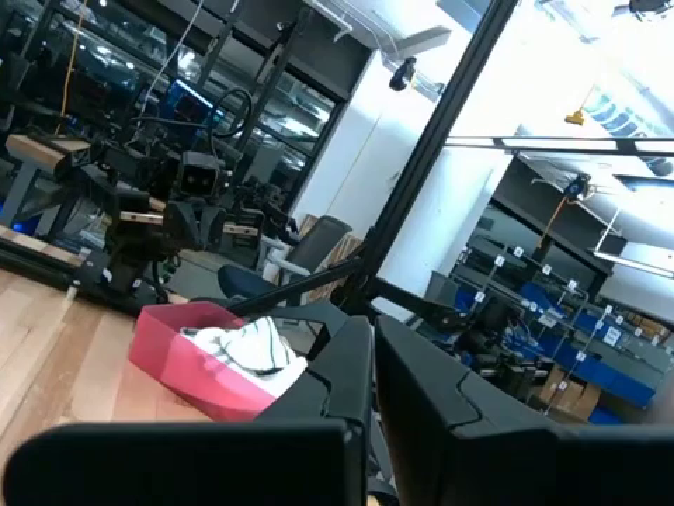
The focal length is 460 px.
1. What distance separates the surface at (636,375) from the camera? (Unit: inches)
180.7 inches
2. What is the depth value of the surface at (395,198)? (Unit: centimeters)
81.0 centimeters
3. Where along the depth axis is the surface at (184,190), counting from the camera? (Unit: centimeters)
63.7 centimeters
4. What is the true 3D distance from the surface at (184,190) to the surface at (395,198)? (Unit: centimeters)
36.1 centimeters
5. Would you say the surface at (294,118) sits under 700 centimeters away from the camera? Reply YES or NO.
YES
